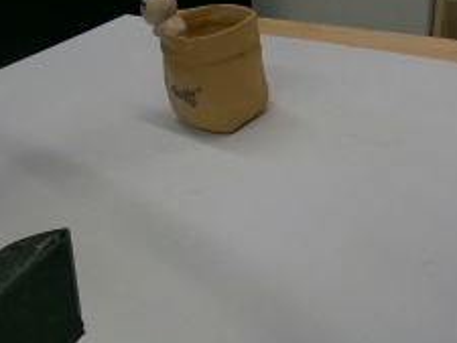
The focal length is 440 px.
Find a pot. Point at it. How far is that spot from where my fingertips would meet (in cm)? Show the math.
Where the fingertips would meet: at (285, 240), depth ≈ 11.2 cm
Pot: at (216, 67), depth ≈ 31.3 cm
Ahead = object depth - fingertip depth = 31.3 - 11.2 = 20.1 cm
Right of the fingertips ≈ -3.3 cm
Down from the fingertips ≈ -11.1 cm
Total distance = √(ahead² + right² + down²) = √(20.1² + (-3.3)² + (-11.1)²) = 23.2 cm
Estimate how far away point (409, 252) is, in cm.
22.4
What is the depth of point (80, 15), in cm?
105.3
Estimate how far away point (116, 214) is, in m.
0.291
